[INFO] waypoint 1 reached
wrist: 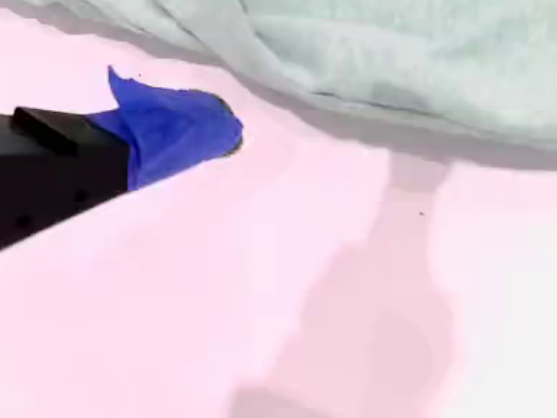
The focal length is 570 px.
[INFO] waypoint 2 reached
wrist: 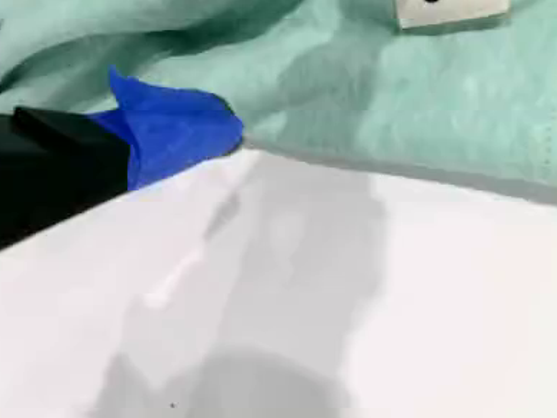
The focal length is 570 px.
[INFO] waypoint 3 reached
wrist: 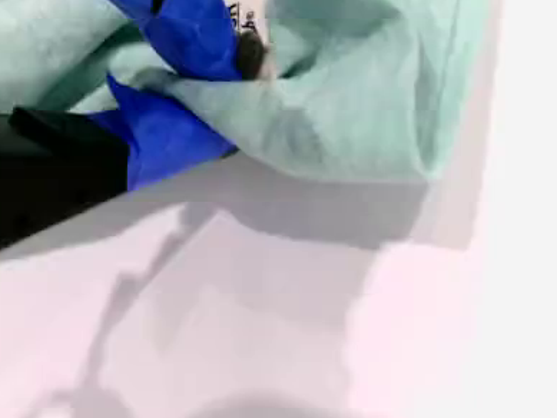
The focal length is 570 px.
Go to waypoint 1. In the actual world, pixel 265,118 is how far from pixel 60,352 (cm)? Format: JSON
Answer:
{"result_cm": 11.1}
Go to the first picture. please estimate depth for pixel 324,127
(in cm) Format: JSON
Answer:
{"result_cm": 16.7}
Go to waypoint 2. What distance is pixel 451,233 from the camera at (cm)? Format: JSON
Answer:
{"result_cm": 10.6}
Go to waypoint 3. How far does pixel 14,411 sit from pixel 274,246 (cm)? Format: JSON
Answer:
{"result_cm": 7.5}
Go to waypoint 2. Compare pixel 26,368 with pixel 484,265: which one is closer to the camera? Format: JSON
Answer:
{"result": "pixel 484,265"}
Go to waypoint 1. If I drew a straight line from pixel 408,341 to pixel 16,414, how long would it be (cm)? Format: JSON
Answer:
{"result_cm": 14.9}
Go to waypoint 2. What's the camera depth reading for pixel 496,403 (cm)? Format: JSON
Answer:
{"result_cm": 9.6}
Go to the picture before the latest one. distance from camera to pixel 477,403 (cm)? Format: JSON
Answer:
{"result_cm": 9.7}
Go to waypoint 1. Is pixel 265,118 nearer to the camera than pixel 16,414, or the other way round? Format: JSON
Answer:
{"result": "pixel 265,118"}
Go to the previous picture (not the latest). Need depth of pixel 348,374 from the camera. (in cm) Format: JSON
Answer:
{"result_cm": 10.8}
